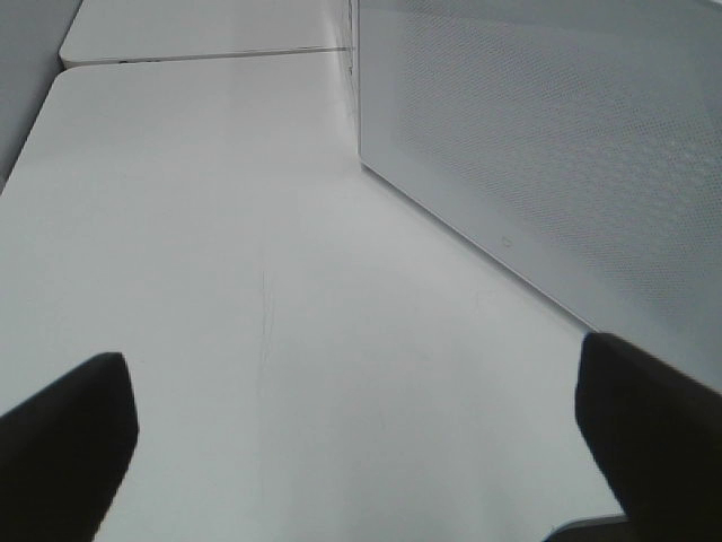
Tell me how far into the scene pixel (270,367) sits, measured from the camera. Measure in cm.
40.9 centimetres
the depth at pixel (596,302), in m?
0.396 metres
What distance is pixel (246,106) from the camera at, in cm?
63.1 centimetres
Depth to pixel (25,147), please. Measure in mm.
591 millimetres
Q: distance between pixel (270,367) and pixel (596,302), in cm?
23.8 centimetres
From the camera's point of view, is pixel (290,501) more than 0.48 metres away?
no
